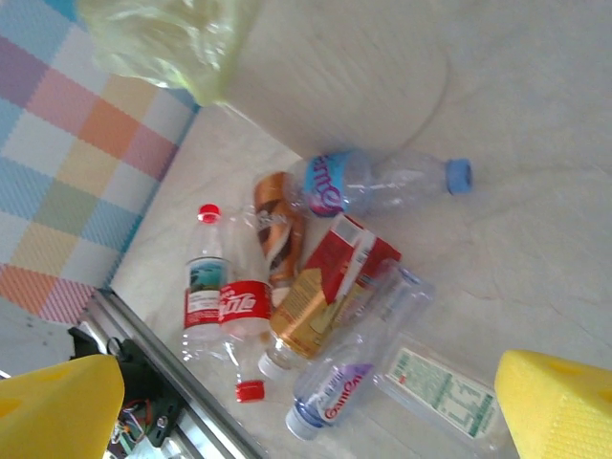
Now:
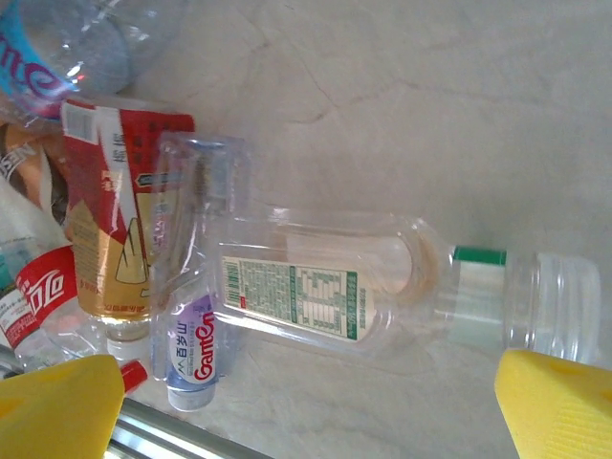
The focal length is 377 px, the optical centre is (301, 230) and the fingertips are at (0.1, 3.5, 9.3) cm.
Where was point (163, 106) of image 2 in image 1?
[389, 242]
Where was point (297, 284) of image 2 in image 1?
[449, 386]
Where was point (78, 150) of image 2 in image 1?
[336, 243]
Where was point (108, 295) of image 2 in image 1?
[297, 329]
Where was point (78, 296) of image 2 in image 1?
[269, 319]
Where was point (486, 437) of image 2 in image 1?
out of view
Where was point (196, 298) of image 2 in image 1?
[361, 362]
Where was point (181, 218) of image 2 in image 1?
[376, 310]
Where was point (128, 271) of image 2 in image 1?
[319, 322]
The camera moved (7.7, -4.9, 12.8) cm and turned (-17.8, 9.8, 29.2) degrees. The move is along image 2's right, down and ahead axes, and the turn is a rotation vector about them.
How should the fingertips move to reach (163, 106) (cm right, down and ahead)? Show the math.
Match in image 1: (389, 242)
Lens distortion: small
With the camera's turn undone = (389, 242) rotated by (17.8, -9.8, -29.2) degrees = (293, 98)
Shift in x = 293 - 163 = 130 px
Pixels from centre = 293 - 301 = -8 px
Depth = (focal length * move right - pixels from centre * move ahead) / shift = (377 * 7.7 - (-8) * 12.8) / 130 = (2902.9 - (-102.4)) / 130 = 3005.3 / 130 = 23.1 cm
Right of the camera = (x - centre x) * depth / focal length = (163 - 301) * 23.1 / 377 = -8.5 cm
Down from the camera = (y - centre y) * depth / focal length = (106 - 230) * 23.1 / 377 = -7.6 cm
Offset = (right, down, depth) - fingertips = (-8.5, -7.6, 23.1) - (0.1, 3.5, 9.3) = (-8.6, -11.1, 13.8) cm
Would closing now pinch that exact spot? no
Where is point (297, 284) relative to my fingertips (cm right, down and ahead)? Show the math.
Match in image 1: (449, 386)
Lens distortion: small
With the camera's turn undone = (449, 386) rotated by (17.8, -9.8, -29.2) degrees = (399, 195)
Shift in x = 399 - 297 = 102 px
Pixels from centre = 399 - 301 = 98 px
Depth = (focal length * move right - pixels from centre * move ahead) / shift = (377 * 7.7 - 98 * 12.8) / 102 = (2902.9 - 1254.4) / 102 = 1648.5 / 102 = 16.2 cm
Right of the camera = (x - centre x) * depth / focal length = (297 - 301) * 16.2 / 377 = -0.2 cm
Down from the camera = (y - centre y) * depth / focal length = (284 - 230) * 16.2 / 377 = 2.3 cm
Offset = (right, down, depth) - fingertips = (-0.2, 2.3, 16.2) - (0.1, 3.5, 9.3) = (-0.3, -1.2, 6.9) cm
Would closing now pinch that exact spot? no
